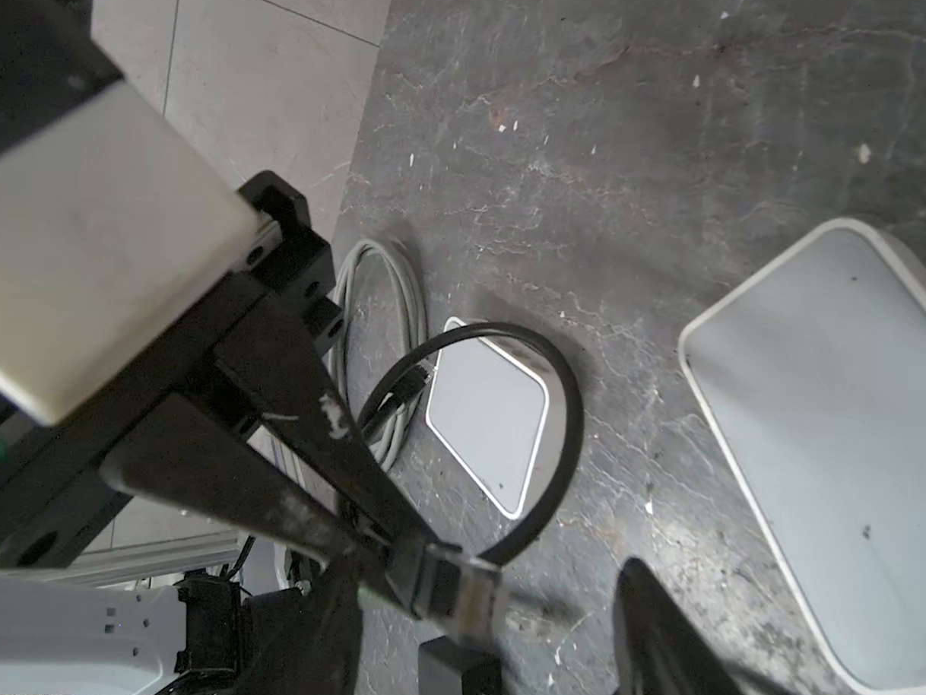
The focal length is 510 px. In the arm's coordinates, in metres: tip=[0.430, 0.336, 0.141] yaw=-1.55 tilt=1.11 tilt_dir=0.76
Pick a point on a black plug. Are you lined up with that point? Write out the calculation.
Black plug: pixel (460, 674)
Spot straight below the gripper: (759, 521)
Gap right in the image ≈ -0.171 m
Gap up in the image ≈ -0.089 m
Image right, in the arm's axes = (cos(yaw), sin(yaw)) = (cos(-1.55), sin(-1.55)) = (0.021, -1.000)
Image up, in the arm's axes = (-sin(yaw), cos(yaw)) = (1.000, 0.021)
Move = gap right × image right + gap up × image up = -0.171 × (0.021, -1.000) + (-0.089) × (1.000, 0.021) = (-0.093, 0.169) m
Target = tip + move = (0.430, 0.336) + (-0.093, 0.169) = (0.337, 0.505) m
Length of the move = √((-0.093)² + 0.169²) = 0.193 m
Lined up (within 0.02 m)? 0.193 ≥ 0.02, so no
